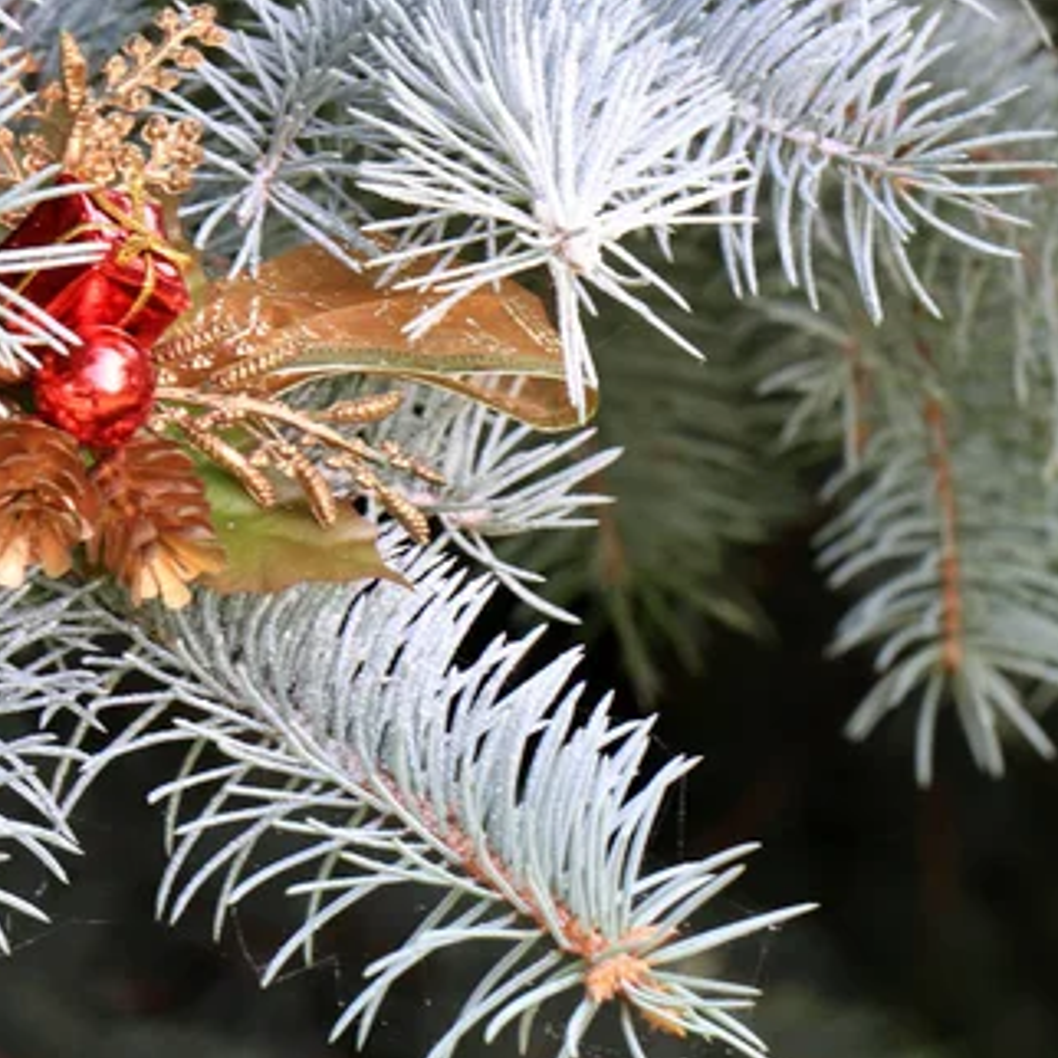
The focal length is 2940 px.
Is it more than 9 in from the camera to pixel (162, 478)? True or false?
True

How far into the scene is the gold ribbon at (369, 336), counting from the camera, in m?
0.440

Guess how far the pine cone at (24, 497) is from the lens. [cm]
41.7

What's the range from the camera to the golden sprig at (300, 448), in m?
0.443

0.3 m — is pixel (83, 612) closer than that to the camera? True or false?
False

